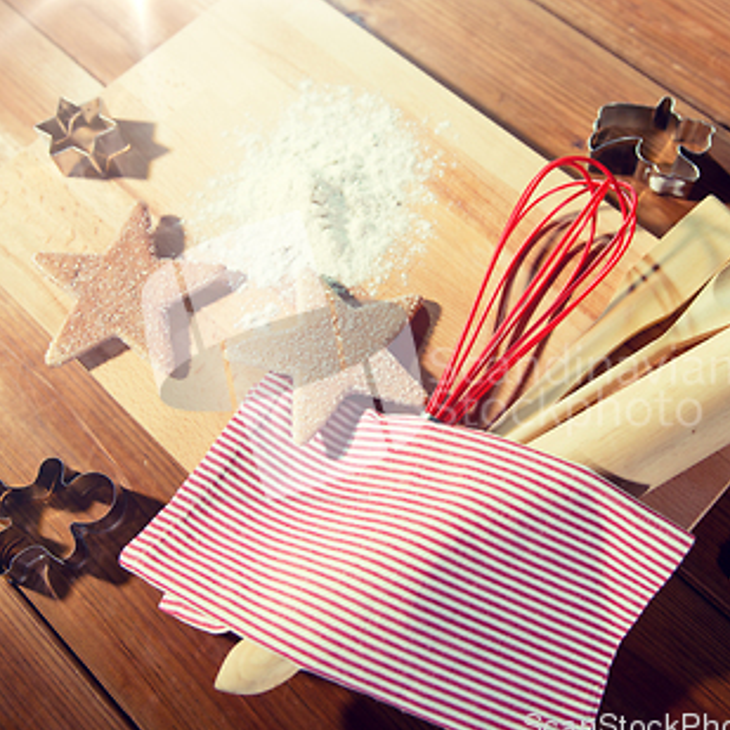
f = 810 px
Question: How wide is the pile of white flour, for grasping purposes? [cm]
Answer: 10.6 centimetres

